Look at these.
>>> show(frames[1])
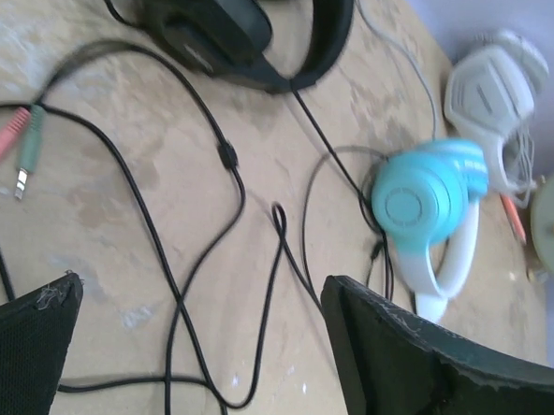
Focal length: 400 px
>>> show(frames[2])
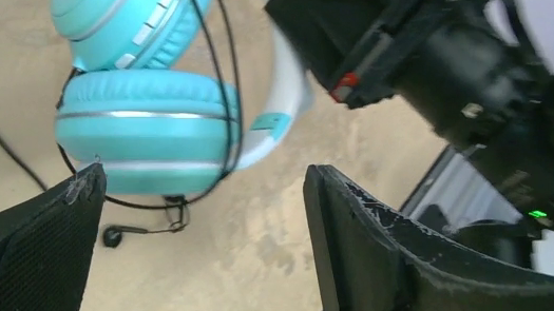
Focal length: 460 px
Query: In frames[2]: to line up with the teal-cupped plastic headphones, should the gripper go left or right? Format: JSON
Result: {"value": "left"}
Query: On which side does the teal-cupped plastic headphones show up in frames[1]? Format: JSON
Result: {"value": "right"}
